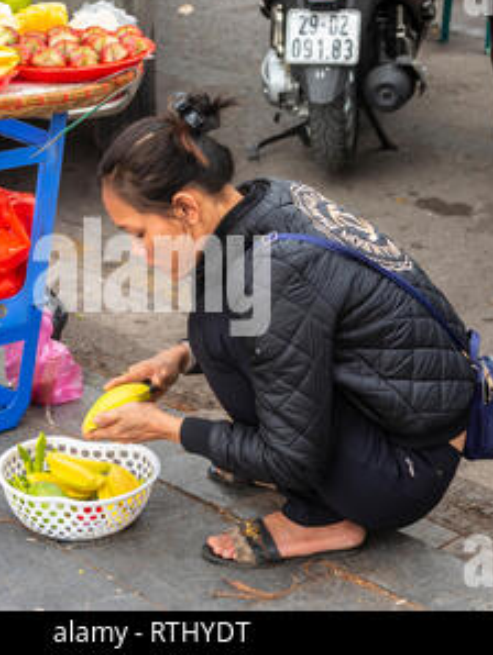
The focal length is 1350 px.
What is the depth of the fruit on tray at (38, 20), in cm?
327.9
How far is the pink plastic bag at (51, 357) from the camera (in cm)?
357.4
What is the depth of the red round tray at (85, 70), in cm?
303.7
